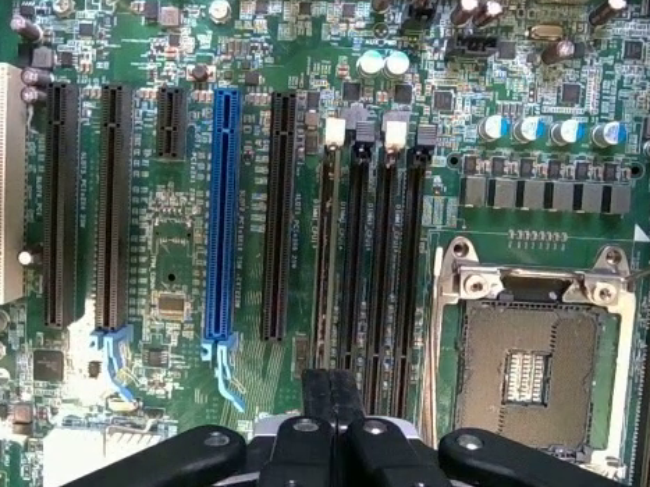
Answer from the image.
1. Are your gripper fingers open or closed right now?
My gripper looks closed, with its fingertips together.
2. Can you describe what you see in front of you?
I'm looking at a computer motherboard that fills the view, with a row of long expansion slots on the left and memory slots near the middle. A processor socket in a metal frame is at the lower right, and small capacitors and chips are spread around the board. My black gripper is at the bottom of the view.
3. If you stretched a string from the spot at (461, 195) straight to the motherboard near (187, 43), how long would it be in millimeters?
About 115 millimeters
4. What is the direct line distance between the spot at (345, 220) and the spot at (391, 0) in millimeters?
About 79 millimeters
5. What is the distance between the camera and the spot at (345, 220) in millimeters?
About 203 millimeters
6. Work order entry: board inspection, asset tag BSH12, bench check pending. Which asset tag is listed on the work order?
Asset tag BSH12.
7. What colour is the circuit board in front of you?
The circuit board is green.
